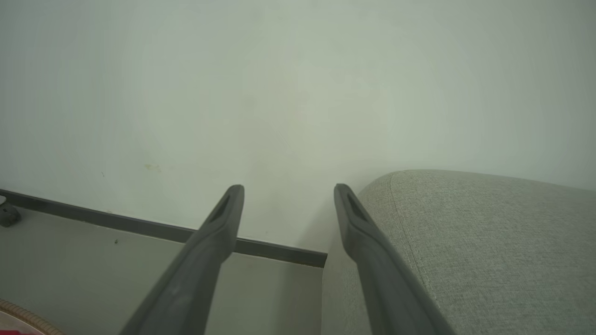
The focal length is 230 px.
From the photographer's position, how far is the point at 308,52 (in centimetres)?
30.3

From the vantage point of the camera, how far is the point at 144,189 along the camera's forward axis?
0.487 meters

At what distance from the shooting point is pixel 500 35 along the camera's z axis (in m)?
0.258

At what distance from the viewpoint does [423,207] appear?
22.8cm

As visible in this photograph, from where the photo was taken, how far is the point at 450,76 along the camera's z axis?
292 millimetres

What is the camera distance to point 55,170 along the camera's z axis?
49.3 centimetres

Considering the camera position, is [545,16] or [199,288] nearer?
[199,288]

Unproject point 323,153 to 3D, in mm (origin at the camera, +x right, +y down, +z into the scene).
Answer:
(40, -52, 383)

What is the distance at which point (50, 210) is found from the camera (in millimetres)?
567

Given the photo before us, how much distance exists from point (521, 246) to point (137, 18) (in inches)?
19.95

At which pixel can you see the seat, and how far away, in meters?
[488,242], 0.177 meters

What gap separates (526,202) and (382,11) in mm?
263

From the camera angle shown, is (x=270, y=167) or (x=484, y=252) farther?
(x=270, y=167)

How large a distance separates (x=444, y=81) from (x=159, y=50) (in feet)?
1.319

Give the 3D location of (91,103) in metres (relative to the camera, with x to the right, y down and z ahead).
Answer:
(-0.370, -0.144, 0.389)

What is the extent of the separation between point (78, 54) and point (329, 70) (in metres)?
0.401

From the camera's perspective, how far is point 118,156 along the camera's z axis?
1.464 ft

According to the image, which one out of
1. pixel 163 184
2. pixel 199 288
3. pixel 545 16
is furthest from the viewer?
pixel 163 184
